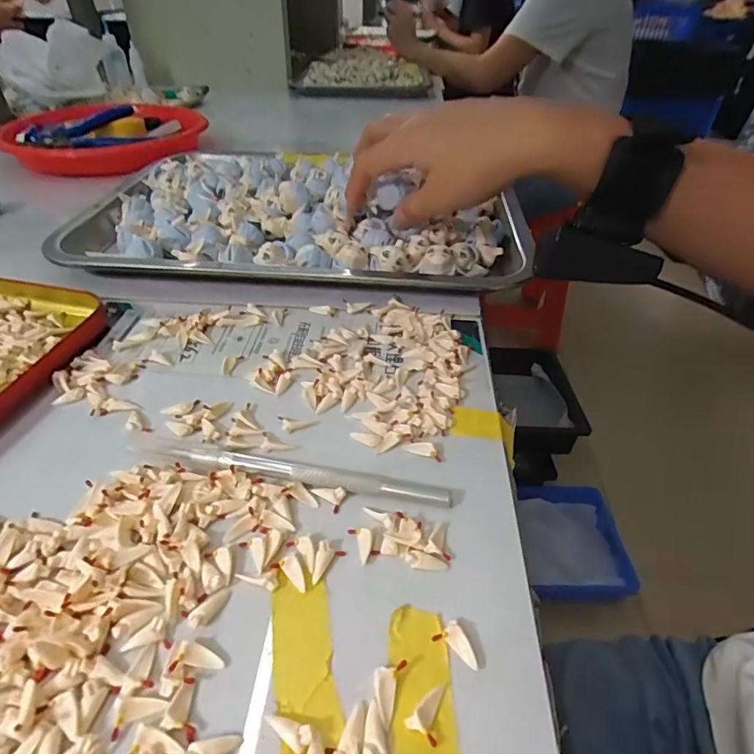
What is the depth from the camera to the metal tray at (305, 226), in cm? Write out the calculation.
Opposite edges: (46, 238), (534, 263)
Real span parallel to the image plane ≈ 41.5 cm
Apparent span = √((534 − 46)² + (263 − 238)²) = 489 px
Focal length ≈ 500 px
Depth = focal length × real span / apparent span = 500 × 41.5 / 489 = 42.4 cm
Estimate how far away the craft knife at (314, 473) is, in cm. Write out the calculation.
Opposite edges: (136, 444), (452, 502)
Real span parallel to the image plane ≈ 14.3 cm
Apparent span = √((452 − 136)² + (502 − 444)²) = 321 px
Depth = focal length × real span / apparent span = 500 × 14.3 / 321 = 22.3 cm
